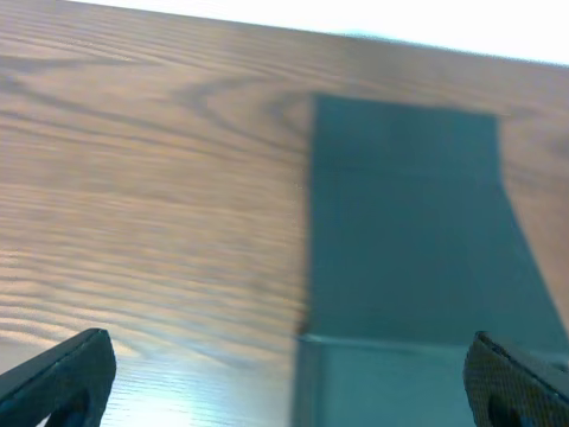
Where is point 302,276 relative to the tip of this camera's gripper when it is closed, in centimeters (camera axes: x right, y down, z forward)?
(1.8, 2.6, 26.7)

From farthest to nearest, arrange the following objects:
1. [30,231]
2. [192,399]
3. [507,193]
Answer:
[507,193] → [30,231] → [192,399]

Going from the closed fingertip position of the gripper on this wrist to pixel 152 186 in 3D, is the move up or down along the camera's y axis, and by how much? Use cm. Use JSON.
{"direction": "up", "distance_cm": 6.0}

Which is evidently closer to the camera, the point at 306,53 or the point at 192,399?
the point at 192,399

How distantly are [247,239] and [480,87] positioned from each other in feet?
1.005

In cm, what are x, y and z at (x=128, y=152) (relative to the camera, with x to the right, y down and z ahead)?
(-15.4, -6.0, 38.1)

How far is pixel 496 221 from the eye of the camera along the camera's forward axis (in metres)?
0.386

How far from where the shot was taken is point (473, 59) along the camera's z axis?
43.1 cm

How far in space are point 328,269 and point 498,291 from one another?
6.58 inches

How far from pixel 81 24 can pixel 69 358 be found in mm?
443

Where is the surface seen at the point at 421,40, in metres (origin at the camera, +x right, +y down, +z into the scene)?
(0.155, -0.195, 0.432)

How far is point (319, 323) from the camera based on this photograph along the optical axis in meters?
0.353

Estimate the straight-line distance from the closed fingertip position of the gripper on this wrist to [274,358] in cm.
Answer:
26.7

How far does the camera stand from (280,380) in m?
0.340

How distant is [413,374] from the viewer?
34.8 cm

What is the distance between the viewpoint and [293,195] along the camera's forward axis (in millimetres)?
380

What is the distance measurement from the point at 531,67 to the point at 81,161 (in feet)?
1.633

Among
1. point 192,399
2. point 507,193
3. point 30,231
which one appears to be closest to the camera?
point 192,399

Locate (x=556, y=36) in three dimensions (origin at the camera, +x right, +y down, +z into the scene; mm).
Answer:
(292, -190, 407)

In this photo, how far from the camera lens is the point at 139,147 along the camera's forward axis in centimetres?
38.2

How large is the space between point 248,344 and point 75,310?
0.518ft

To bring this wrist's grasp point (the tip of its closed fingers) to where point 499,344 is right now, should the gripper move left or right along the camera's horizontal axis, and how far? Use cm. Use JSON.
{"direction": "right", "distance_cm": 4.7}

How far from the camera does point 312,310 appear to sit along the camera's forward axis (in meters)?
0.356

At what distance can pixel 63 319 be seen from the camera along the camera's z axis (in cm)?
34.1

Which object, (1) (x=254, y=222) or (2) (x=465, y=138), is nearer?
(1) (x=254, y=222)

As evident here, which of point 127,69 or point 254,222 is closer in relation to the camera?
point 254,222

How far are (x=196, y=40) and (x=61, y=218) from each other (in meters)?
0.230
